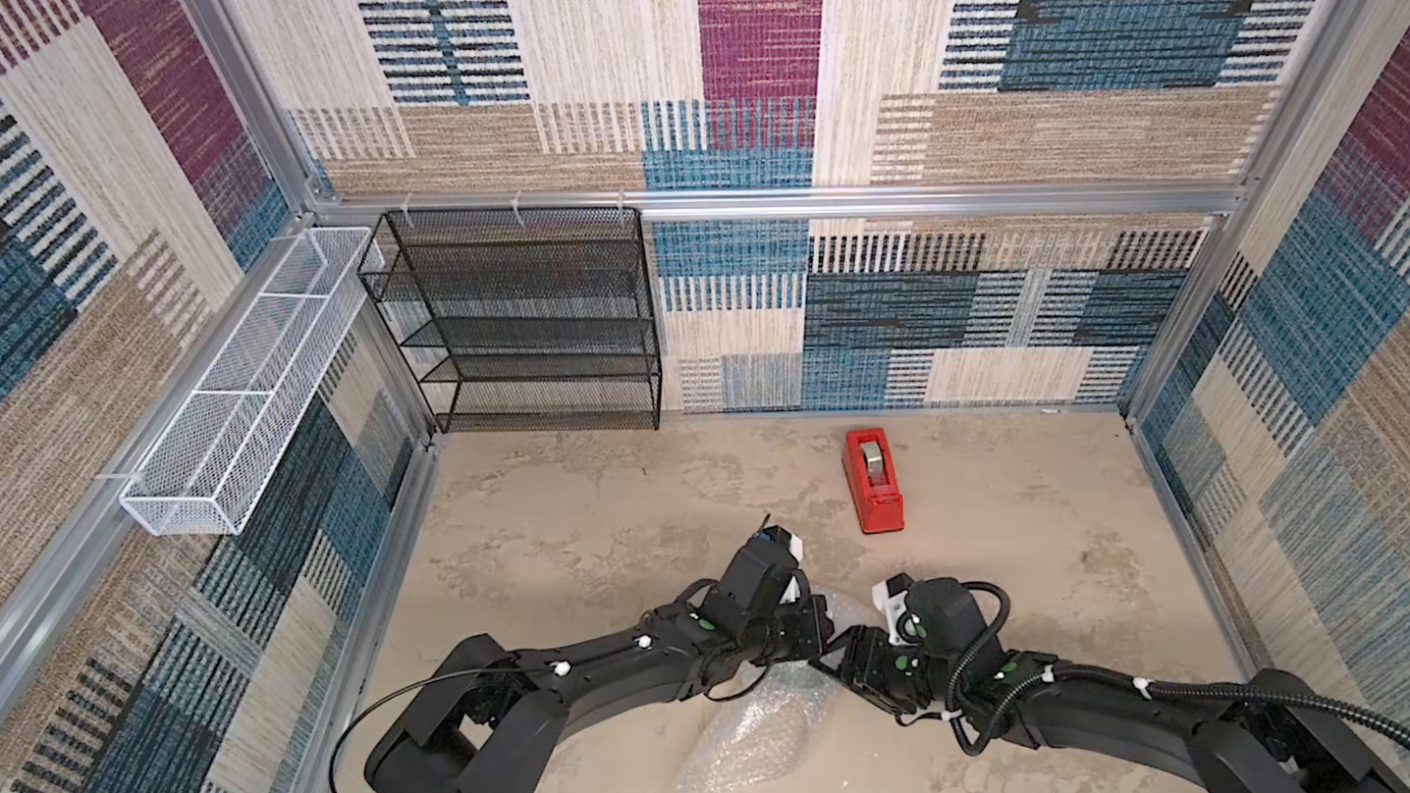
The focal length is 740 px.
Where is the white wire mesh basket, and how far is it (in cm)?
(212, 461), 72.2 cm
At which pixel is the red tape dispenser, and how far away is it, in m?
(866, 455), 1.080 m
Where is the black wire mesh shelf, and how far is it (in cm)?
(516, 320), 112.1 cm
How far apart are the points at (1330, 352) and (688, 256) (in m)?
0.789
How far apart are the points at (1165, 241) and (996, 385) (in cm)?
31.7
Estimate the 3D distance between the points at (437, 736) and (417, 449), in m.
0.881
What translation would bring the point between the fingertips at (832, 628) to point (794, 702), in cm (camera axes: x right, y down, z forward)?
-4.7, 7.6, -4.3
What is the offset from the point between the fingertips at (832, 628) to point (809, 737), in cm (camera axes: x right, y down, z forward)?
-3.0, 12.0, -3.3
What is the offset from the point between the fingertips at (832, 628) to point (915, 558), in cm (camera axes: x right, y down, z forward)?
13.6, -6.8, 16.2
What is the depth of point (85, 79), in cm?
64.0
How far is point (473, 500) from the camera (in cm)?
113.3
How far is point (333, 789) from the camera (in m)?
0.459
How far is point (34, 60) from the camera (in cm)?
59.4
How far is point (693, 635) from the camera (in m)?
0.656
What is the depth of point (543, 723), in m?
0.467
